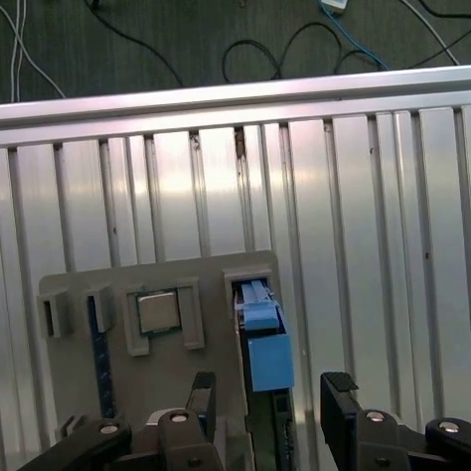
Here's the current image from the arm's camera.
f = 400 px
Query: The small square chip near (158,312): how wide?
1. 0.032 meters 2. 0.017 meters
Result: 1.
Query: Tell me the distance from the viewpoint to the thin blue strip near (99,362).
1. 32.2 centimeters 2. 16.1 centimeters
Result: 1.
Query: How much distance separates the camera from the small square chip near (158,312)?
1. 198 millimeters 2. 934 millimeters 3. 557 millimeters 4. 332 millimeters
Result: 4.
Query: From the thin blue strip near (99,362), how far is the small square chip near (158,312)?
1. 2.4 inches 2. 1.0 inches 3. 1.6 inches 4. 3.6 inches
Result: 1.
